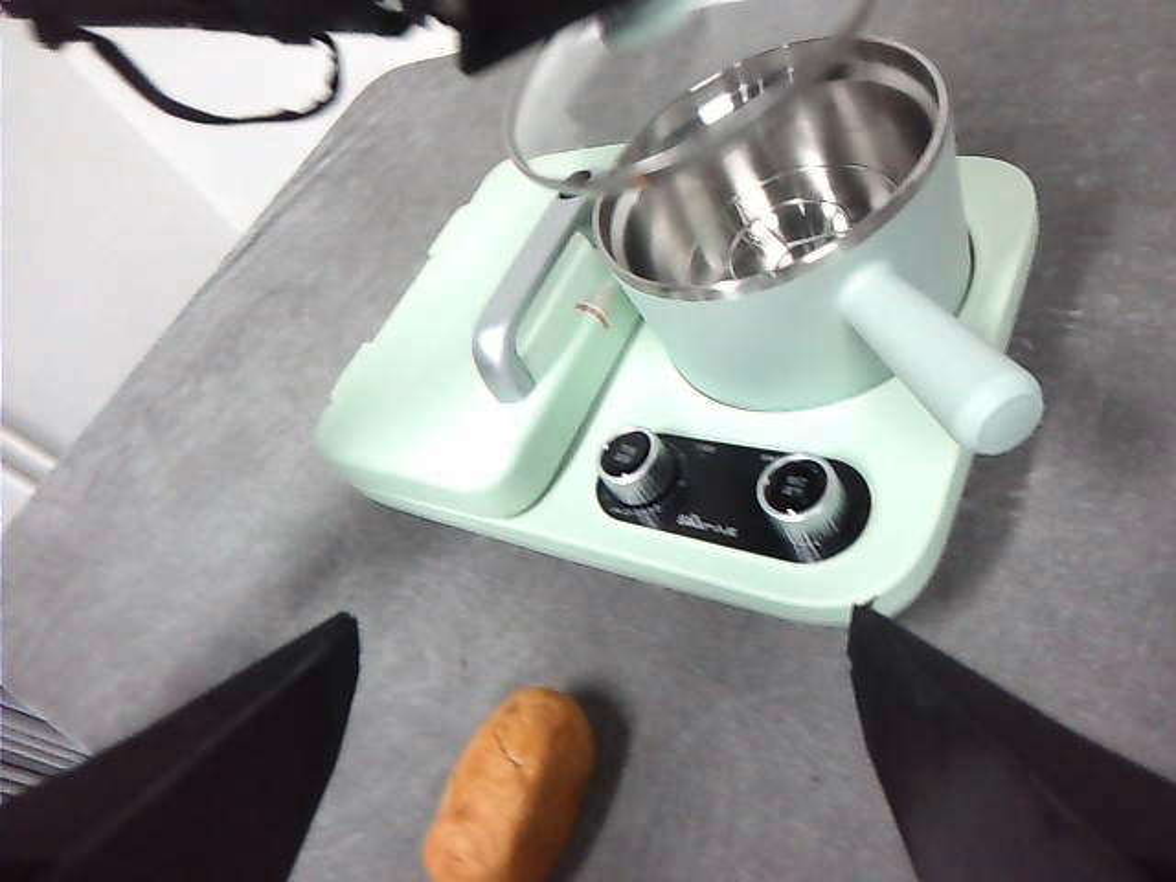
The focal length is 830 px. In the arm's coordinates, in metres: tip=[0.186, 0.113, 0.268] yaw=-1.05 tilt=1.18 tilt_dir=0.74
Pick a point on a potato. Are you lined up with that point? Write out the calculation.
Potato: at (511, 811)
Going straight down, the gripper lands: below the picture
Gap right in the picture ~ -0.149 m
Gap up in the picture ~ 0.060 m
Picture right, in the arm's axes = (cos(yaw), sin(yaw)) = (cos(-1.05), sin(-1.05)) = (0.498, -0.867)
Picture up, in the arm's axes = (-sin(yaw), cos(yaw)) = (0.867, 0.498)
Move = gap right * picture right + gap up * picture up = -0.149 * (0.498, -0.867) + 0.060 * (0.867, 0.498) = (-0.022, 0.159) m
Target = tip + move = (0.186, 0.113) + (-0.022, 0.159) = (0.164, 0.272) m
Length of the move = sqrt((-0.022)**2 + 0.159**2) = 0.161 m
Lined up (within 0.02 m)? 0.161 >= 0.02, so no
